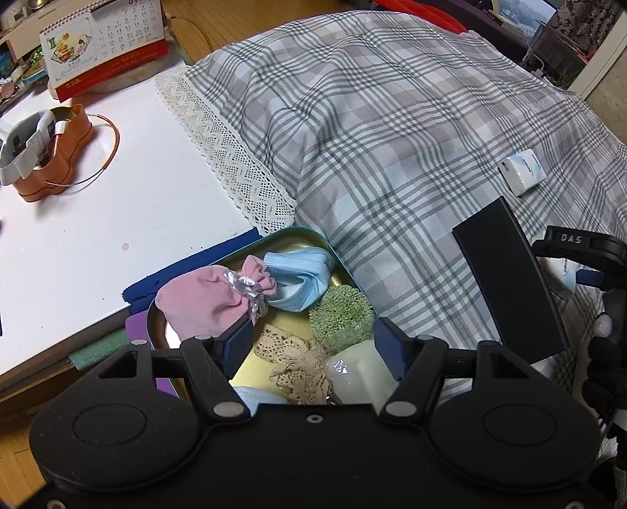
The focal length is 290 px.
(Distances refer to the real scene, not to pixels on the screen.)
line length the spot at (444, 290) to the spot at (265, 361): 18.1 centimeters
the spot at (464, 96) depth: 34.9 centimeters
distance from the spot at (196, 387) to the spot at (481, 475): 7.0 centimeters
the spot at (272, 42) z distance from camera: 37.1 centimeters
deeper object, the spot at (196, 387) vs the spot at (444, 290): the spot at (444, 290)
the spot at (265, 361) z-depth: 26.7 centimeters
